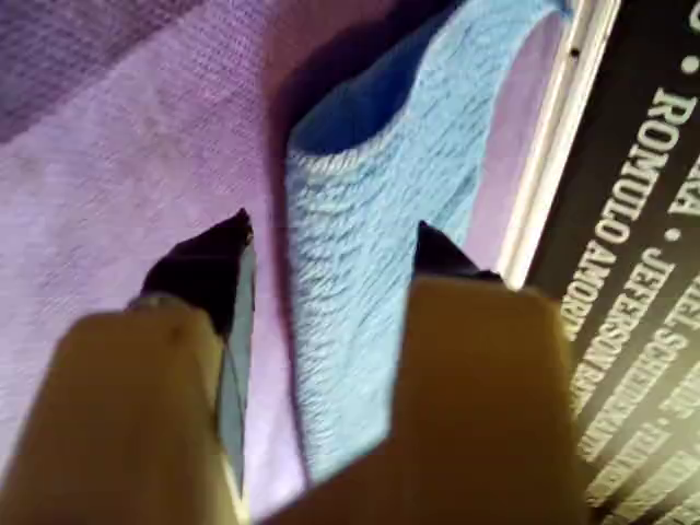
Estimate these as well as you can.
Is the camera more than 20 cm away from pixel <586, 49>? Yes or no? -> Yes.
